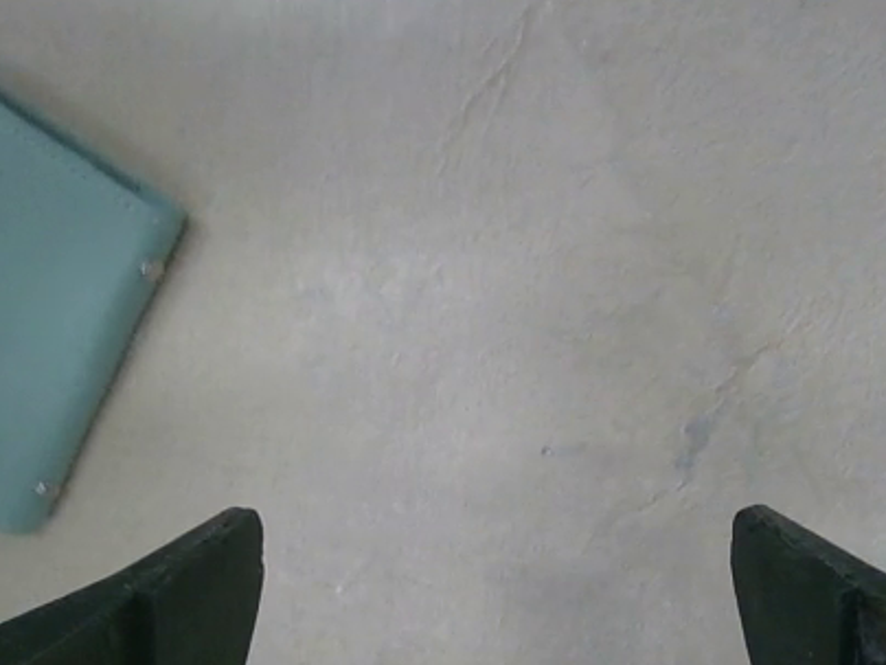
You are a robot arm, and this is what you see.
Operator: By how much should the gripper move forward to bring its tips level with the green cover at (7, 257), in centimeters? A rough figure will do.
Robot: 9 cm along the approach axis.
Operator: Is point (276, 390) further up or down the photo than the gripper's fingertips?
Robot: In the photo, point (276, 390) appears further up.
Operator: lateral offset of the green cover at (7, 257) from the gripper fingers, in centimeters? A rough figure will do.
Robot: Roughly 12 cm to the left.
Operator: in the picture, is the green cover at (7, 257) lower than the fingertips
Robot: No.
